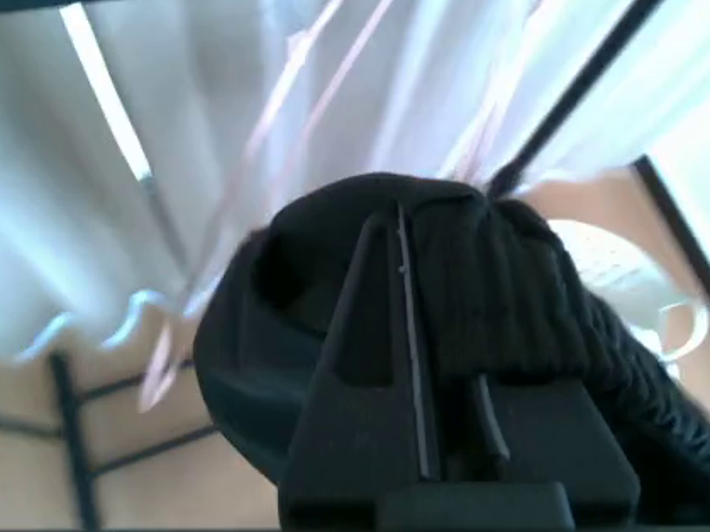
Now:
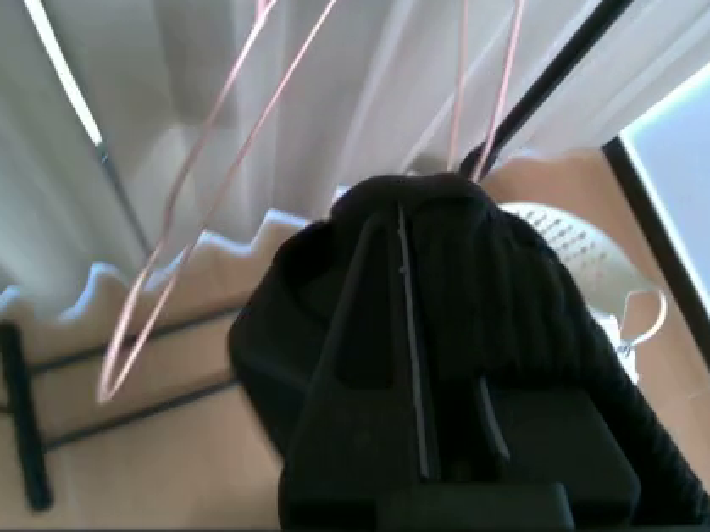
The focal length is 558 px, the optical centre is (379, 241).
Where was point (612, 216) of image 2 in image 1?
[646, 231]
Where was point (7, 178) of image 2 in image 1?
[60, 214]
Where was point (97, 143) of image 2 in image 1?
[140, 176]
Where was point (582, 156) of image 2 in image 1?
[612, 175]
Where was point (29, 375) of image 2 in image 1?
[79, 402]
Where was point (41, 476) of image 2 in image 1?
[90, 500]
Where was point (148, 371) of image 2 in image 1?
[185, 399]
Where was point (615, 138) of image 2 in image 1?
[643, 155]
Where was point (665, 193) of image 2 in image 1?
[697, 208]
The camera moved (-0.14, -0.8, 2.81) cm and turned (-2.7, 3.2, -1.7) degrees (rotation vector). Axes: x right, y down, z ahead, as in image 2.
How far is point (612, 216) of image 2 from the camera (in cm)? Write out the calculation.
Same point in image 1: (646, 231)
Lens distortion: small
With the camera's turn undone = (646, 231) rotated by (2.7, -3.2, 1.7) degrees = (610, 213)
Disparity in y = 213 − 216 = -3 px, too small to triangulate
Depth by eye ≈ 173.8 cm
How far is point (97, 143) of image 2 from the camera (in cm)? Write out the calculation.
Same point in image 1: (140, 176)
Lens distortion: small
With the camera's turn undone = (140, 176) rotated by (2.7, -3.2, 1.7) degrees = (103, 139)
Disparity in x = 103 − 97 = 6 px, too small to triangulate
Depth by eye ≈ 79.3 cm
